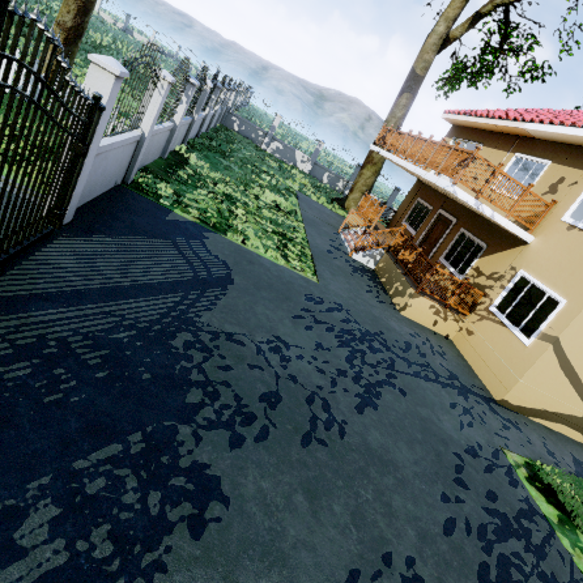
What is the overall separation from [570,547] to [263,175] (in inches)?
683

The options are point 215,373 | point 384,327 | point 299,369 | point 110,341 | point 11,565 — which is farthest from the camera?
point 384,327

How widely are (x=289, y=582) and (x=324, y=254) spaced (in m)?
10.7

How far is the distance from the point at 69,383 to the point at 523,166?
14.1 m

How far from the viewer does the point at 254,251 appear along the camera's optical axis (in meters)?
10.4

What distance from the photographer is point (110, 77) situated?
5.96 m

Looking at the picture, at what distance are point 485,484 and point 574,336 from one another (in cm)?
484

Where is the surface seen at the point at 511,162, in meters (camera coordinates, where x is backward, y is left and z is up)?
(-13.85, -7.55, 4.41)

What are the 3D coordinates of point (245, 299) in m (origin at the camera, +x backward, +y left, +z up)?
(-7.82, 0.84, -0.15)

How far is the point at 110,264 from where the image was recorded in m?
6.53

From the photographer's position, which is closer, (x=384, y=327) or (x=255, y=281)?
(x=255, y=281)

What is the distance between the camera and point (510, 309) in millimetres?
11036

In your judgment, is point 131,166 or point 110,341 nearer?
point 110,341

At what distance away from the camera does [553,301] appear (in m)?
9.85

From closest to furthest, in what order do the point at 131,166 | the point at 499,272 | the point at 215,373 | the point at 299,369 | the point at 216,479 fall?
the point at 216,479
the point at 215,373
the point at 299,369
the point at 131,166
the point at 499,272

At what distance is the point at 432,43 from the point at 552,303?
54.0 feet

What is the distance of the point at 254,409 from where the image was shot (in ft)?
17.4

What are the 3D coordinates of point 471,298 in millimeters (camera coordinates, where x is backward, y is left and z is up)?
(-12260, -5421, -207)

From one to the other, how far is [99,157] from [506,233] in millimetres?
11173

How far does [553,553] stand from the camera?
5.88 meters

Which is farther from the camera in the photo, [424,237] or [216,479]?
[424,237]

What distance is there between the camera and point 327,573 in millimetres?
3867

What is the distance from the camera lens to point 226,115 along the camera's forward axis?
27.2m
